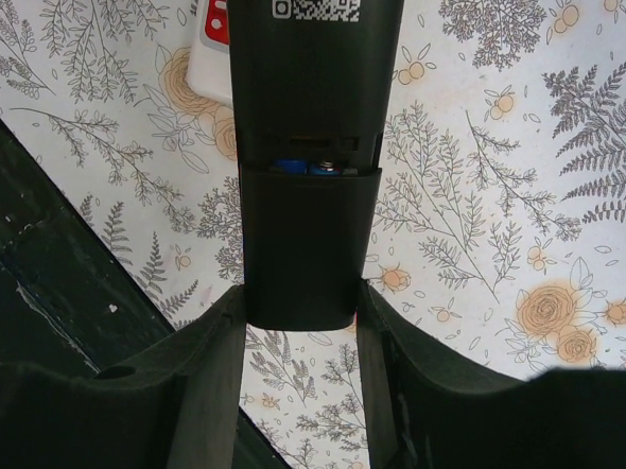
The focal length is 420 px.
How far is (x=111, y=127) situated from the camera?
25.6 cm

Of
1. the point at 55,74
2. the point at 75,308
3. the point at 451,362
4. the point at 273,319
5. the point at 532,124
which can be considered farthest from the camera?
the point at 75,308

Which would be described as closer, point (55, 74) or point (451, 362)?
point (451, 362)

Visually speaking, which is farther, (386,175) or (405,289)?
(405,289)

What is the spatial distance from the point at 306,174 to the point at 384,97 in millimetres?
28

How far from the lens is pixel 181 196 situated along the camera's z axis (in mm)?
270

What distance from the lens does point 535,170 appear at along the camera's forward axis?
0.275 m

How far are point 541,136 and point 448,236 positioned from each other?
8.6cm

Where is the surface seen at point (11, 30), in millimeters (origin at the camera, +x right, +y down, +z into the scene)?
(-175, -119, 239)

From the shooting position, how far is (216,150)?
26.3 cm

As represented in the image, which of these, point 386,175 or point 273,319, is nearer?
point 273,319

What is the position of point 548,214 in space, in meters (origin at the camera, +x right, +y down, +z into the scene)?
(0.160, -0.013, 0.284)

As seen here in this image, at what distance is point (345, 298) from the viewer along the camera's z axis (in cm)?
13.8

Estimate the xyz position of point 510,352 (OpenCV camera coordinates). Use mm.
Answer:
(149, 89, 314)

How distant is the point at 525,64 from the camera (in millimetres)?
256

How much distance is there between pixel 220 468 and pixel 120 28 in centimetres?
24.7

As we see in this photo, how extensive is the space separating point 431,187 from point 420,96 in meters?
0.058

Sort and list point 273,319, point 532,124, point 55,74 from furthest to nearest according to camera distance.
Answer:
point 532,124 → point 55,74 → point 273,319

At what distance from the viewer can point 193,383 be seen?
0.227 feet

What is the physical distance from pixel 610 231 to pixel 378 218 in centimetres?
16.4

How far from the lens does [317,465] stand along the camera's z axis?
1.105 ft

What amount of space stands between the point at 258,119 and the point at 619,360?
1.160 feet

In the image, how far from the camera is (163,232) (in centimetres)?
27.6
